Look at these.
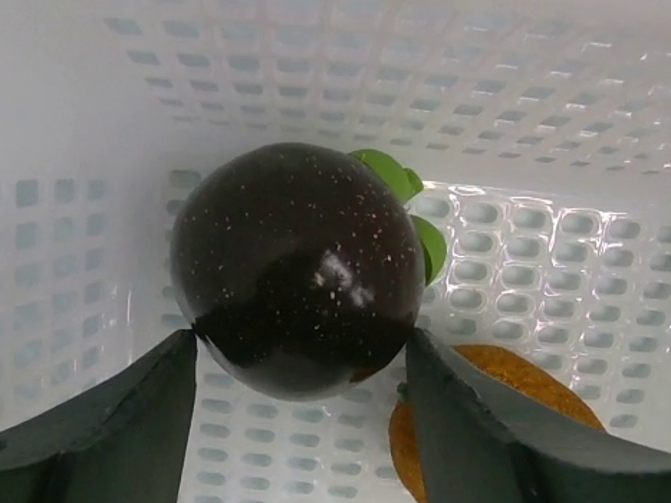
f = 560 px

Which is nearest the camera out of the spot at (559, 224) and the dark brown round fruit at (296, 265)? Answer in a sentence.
The dark brown round fruit at (296, 265) is nearer the lens.
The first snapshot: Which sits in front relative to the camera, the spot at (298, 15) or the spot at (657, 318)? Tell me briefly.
The spot at (298, 15), it seems.
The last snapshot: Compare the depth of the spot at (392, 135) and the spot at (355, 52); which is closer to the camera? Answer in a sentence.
It looks like the spot at (355, 52) is nearer.
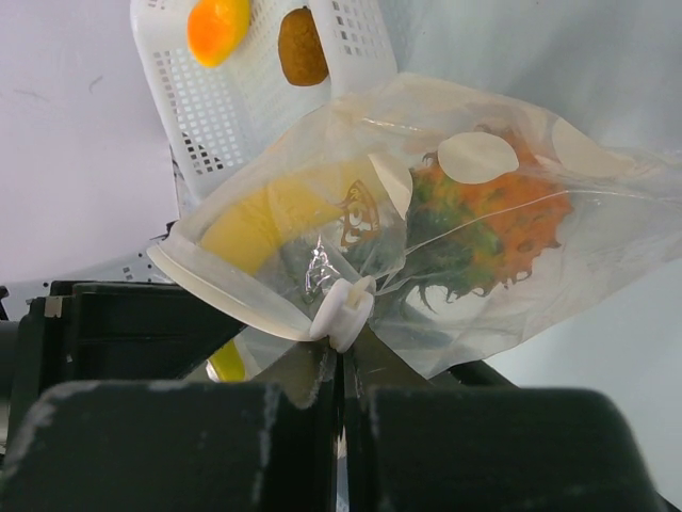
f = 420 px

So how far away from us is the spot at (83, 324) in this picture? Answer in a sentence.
It's about 0.185 m away.
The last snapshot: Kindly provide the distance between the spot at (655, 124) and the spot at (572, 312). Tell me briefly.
Close to 0.136 m.
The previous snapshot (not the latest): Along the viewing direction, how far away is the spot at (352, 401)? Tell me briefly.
Depth: 0.187 m.
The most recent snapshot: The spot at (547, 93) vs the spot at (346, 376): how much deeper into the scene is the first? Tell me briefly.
0.199 m farther.
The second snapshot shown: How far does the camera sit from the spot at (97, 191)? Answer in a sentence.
I'd estimate 0.801 m.
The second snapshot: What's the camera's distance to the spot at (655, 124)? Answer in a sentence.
Its depth is about 0.244 m.
